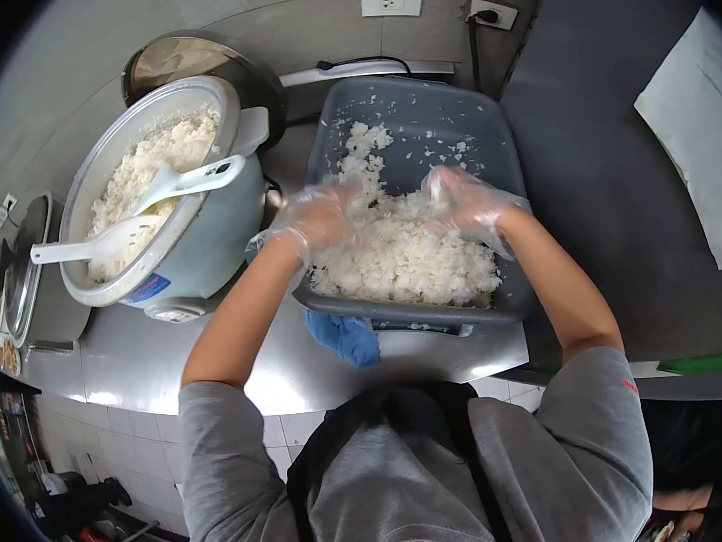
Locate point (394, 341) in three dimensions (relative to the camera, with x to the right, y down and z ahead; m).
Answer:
(0.061, 0.128, 0.487)

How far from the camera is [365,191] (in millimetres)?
542

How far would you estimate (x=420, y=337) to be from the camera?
48.5 centimetres

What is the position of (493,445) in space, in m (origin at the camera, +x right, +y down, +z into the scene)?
(0.112, 0.150, 0.182)

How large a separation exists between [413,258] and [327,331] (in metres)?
0.185

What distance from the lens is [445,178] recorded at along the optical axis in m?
0.347

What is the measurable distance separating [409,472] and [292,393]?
1.104 feet

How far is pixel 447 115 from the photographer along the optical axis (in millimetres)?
552

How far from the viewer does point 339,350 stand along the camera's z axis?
1.473 feet

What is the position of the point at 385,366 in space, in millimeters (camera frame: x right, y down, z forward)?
(42, 169, 471)

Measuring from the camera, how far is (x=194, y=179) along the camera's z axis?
0.253 meters

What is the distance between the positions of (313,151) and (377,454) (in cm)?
44.0

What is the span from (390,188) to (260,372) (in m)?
0.455

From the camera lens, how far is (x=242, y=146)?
34.9cm

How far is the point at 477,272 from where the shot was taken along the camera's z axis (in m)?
0.446

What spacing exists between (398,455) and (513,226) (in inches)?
10.86

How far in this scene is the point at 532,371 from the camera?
0.545m
